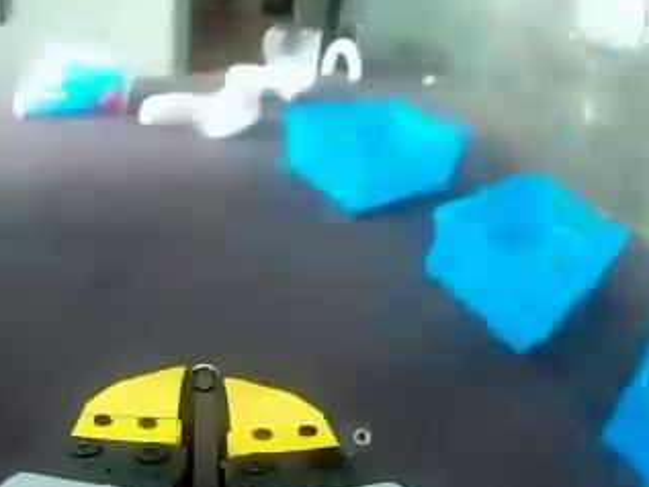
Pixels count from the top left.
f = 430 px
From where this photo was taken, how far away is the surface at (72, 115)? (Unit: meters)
About 0.436 meters.
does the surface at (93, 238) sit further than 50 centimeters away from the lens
nope
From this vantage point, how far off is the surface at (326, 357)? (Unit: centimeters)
It's roughly 25.1 centimeters from the lens.
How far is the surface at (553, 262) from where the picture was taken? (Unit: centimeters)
Somewhere near 37.7 centimeters.
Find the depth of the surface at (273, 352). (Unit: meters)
It's about 0.244 meters away.
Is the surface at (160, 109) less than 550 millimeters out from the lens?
yep
